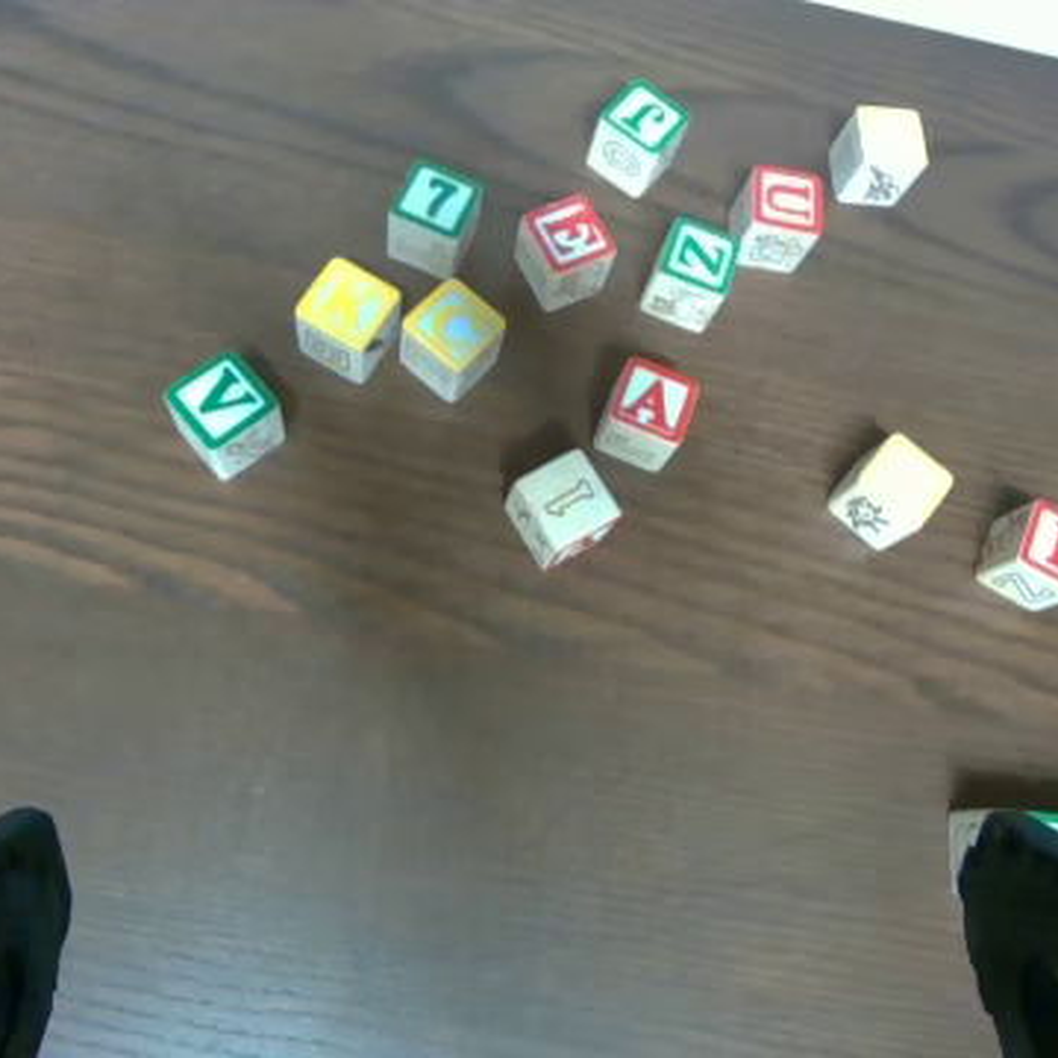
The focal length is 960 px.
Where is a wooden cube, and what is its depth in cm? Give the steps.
Pixel: (889, 498)
Edges: (858, 532), (924, 453)
Apparent size = sqrt((924 - 858)^2 + (532 - 453)^2) = 103 px
Actual size ≈ 3.9 cm
Distance from the camera = focal length * actual size / apparent size = 960 * 3.9 / 103 = 36.3 cm
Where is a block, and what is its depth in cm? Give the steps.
Pixel: (562, 509)
Edges: (522, 531), (604, 485)
Apparent size = sqrt((604 - 522)^2 + (531 - 485)^2) = 94 px
Actual size ≈ 3.4 cm
Distance from the camera = focal length * actual size / apparent size = 960 * 3.4 / 94 = 34.7 cm
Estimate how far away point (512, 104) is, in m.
0.43
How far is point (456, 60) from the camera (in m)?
0.44
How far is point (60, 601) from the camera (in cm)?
34.1
